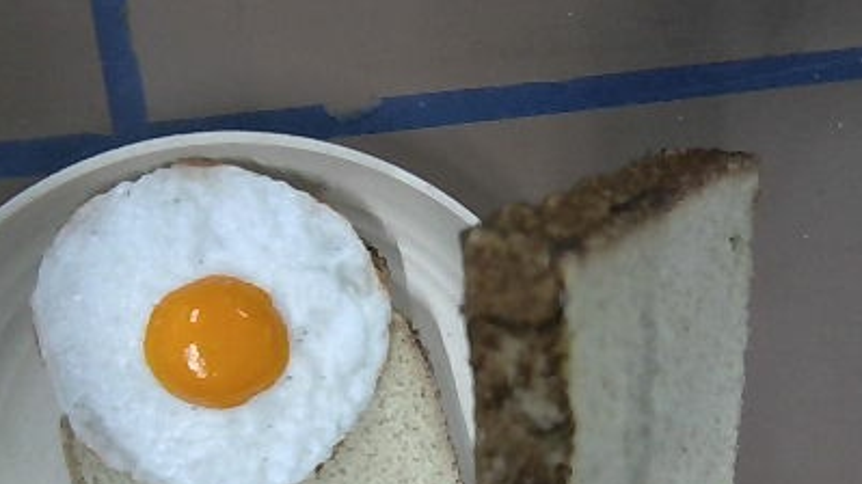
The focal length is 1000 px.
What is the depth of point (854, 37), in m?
0.323
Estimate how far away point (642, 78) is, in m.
0.310
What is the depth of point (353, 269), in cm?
27.4
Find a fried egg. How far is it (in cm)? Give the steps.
Pixel: (212, 310)
Opposite edges: (47, 249), (364, 408)
Size in the image = sqrt((364 - 47)**2 + (408 - 249)**2) = 355 px
True size ~ 9.3 cm
Distance from the camera = focal length * true size / size in the image = 1000 * 9.3 / 355 = 26.2 cm
